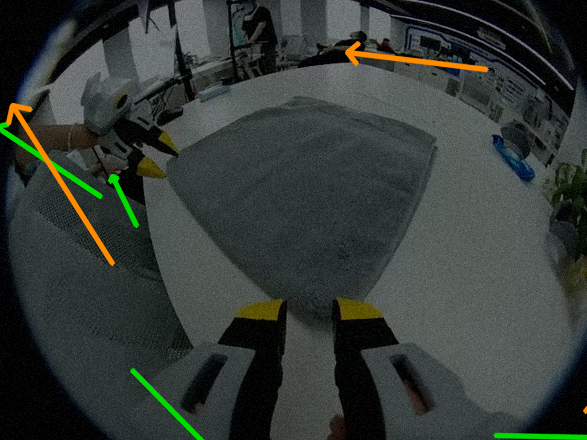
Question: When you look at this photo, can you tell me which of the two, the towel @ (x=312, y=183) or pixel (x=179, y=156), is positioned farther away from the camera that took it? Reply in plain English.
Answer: I think pixel (x=179, y=156).

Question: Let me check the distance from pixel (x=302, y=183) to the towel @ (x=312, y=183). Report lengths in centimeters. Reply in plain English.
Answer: 1.2 cm or so.

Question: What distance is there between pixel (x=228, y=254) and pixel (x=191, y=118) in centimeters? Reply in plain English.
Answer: Somewhere around 45.2 cm.

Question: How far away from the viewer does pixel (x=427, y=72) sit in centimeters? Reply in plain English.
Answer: Looks like 158.3 cm.

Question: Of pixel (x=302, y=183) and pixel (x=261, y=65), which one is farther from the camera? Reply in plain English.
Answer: It's pixel (x=261, y=65).

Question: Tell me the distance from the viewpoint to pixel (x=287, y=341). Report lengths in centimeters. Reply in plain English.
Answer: 12.8 cm or so.

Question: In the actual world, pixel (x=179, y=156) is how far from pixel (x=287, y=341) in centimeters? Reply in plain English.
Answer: Straight line: 34.3 cm.

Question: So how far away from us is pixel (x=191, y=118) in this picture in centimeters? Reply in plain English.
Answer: That's 41.9 cm.

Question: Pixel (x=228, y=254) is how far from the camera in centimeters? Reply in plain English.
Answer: Looks like 17.7 cm.

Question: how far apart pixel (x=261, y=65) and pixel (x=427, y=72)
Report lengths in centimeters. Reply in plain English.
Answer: Straight line: 210.3 cm.

